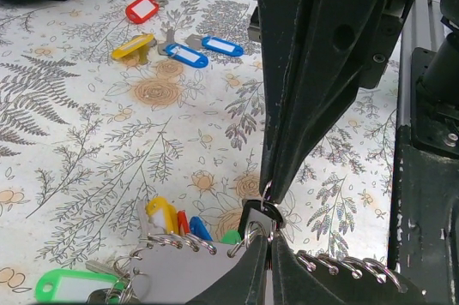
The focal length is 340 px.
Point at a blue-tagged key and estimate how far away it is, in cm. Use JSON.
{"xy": [176, 50], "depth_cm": 35.0}
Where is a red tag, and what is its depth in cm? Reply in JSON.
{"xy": [146, 7], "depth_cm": 38.4}
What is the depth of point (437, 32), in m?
0.505
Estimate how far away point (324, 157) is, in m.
0.300
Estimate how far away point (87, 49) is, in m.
0.333
